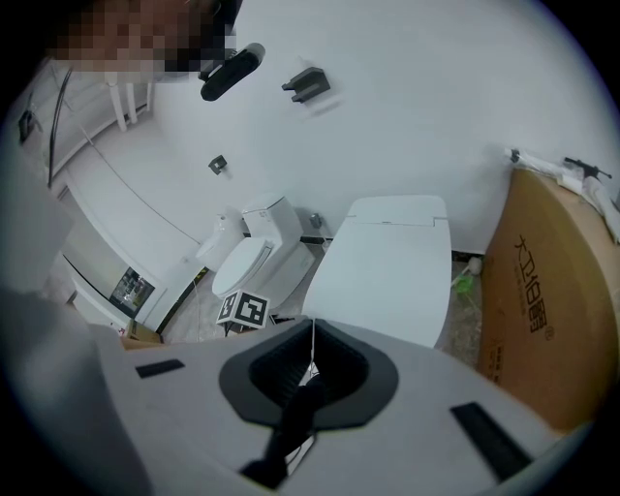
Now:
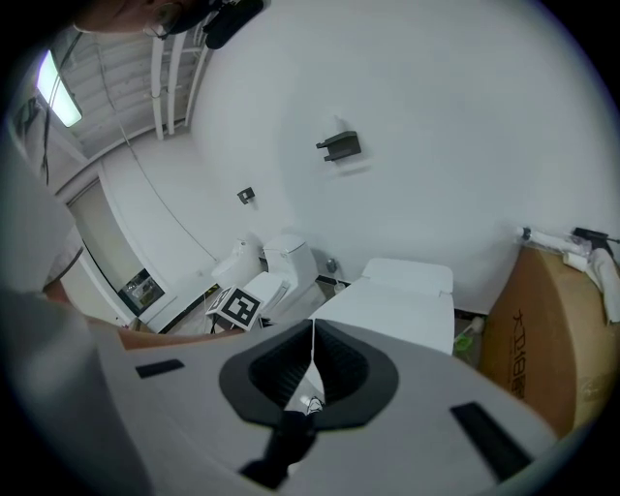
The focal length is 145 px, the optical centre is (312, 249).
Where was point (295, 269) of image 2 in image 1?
[278, 227]
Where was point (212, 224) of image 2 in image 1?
[189, 206]
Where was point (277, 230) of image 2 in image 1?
[255, 195]
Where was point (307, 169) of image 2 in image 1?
[276, 117]
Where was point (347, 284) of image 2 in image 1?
[334, 238]
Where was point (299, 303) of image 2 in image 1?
[287, 265]
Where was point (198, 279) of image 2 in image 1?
[184, 266]
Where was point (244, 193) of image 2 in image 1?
[215, 162]
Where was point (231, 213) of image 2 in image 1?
[205, 188]
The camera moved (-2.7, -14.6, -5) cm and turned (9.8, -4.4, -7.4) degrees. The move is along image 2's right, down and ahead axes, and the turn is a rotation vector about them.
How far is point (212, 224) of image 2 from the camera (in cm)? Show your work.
In image 1: (189, 206)
Lens distortion: too large to triangulate
Estimated depth ≈ 212.3 cm
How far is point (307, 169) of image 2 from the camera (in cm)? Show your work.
In image 1: (276, 117)
Lens distortion: too large to triangulate
Estimated depth ≈ 81.8 cm
